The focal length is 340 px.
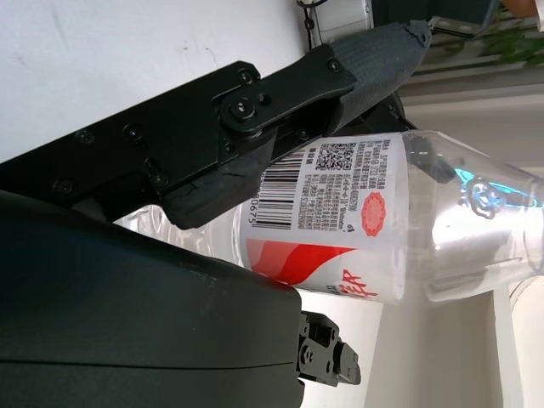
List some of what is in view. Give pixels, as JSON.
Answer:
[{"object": "label", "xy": [341, 212]}]

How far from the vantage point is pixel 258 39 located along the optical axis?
0.709 feet
